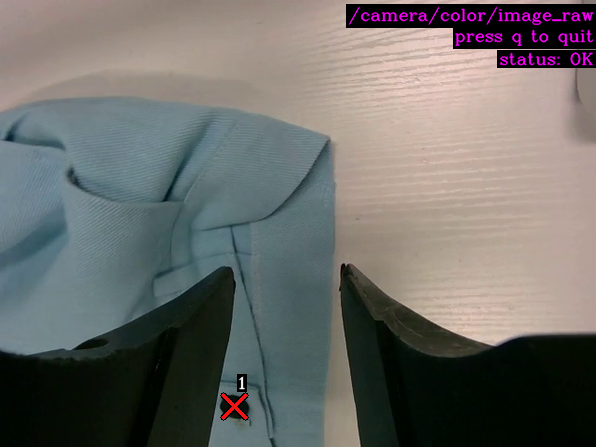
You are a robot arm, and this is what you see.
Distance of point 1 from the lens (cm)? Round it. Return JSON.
{"result_cm": 23}
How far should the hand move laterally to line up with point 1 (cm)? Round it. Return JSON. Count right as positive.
{"right_cm": -4}
